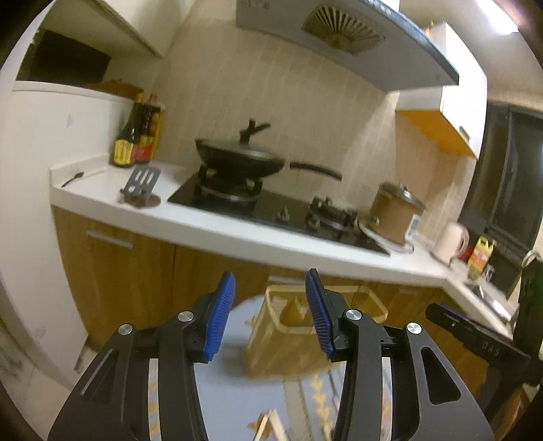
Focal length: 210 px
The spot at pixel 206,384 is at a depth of 22.3 centimetres.
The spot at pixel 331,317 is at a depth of 7.6 centimetres.
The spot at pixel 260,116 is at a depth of 85.6 centimetres.
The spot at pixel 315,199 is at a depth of 77.6 centimetres.
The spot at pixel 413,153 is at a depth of 104.0 centimetres.
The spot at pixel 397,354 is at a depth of 5.8 centimetres.
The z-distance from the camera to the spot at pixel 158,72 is 65.8 centimetres.
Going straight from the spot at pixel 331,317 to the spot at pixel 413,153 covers 139.0 centimetres.
